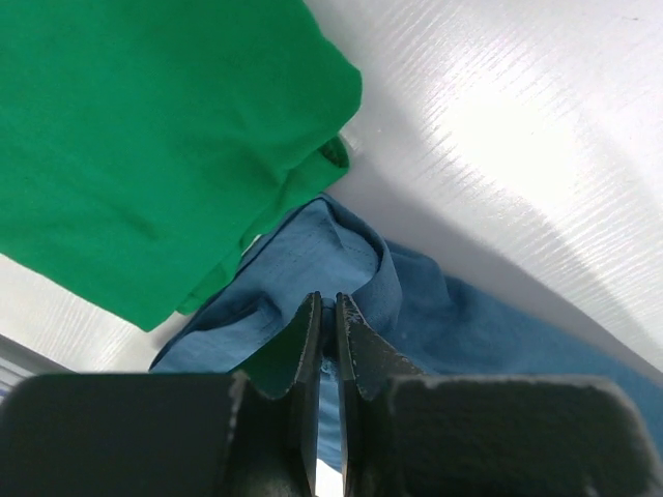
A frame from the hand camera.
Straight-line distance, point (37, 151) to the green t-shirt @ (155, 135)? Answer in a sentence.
As the crow flies, point (37, 151) to the green t-shirt @ (155, 135) is 7.1 cm.

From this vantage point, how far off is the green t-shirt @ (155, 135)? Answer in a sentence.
The distance from the camera to the green t-shirt @ (155, 135) is 16.9 cm.

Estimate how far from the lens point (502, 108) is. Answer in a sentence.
From the lens, point (502, 108) is about 16.1 cm away.

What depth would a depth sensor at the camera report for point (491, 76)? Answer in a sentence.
Point (491, 76) is at a depth of 15.5 cm.

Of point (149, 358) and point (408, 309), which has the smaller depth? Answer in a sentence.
In this photo, of point (149, 358) and point (408, 309), the one closer to the camera is point (408, 309).

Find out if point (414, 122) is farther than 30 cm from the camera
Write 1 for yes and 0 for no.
0

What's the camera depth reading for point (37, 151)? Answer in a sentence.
Seen from the camera, point (37, 151) lies at a depth of 19.3 cm.

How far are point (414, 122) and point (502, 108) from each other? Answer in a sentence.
The straight-line distance between point (414, 122) and point (502, 108) is 3.5 cm.

